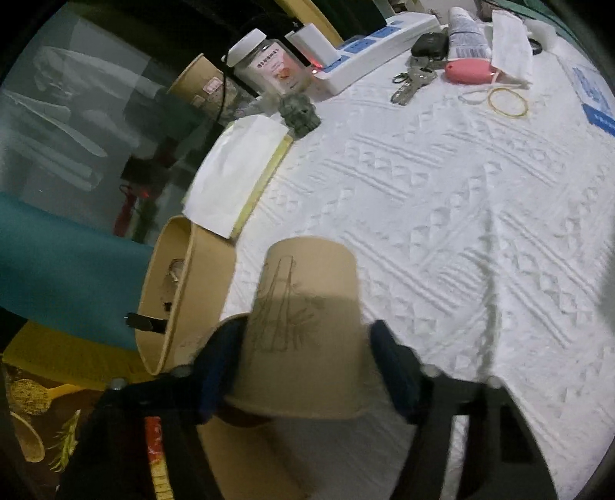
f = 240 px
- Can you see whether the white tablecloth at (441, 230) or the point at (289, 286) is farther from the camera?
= white tablecloth at (441, 230)
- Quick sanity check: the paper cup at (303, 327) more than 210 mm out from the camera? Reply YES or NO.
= NO
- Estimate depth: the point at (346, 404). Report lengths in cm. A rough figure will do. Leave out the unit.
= 8
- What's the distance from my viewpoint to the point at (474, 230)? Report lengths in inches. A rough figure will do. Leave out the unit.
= 4
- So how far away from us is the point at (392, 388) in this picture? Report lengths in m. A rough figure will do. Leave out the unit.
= 0.07
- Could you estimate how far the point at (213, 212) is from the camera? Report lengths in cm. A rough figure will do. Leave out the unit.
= 22
